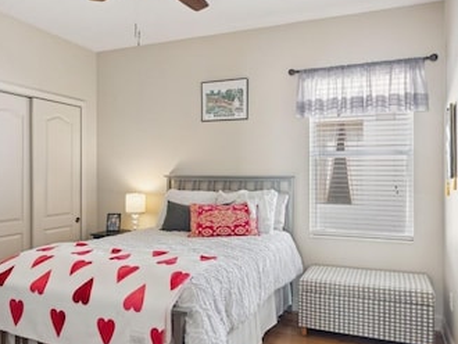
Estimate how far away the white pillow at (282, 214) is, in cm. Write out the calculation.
Opposite edges: (283, 192), (277, 230)
Actual size ≈ 36.2 cm
Apparent size = √((283 - 277)² + (230 - 192)²) = 38 px
Focal length ≈ 380 px
Depth = focal length × actual size / apparent size = 380 × 36.2 / 38 = 362.0 cm
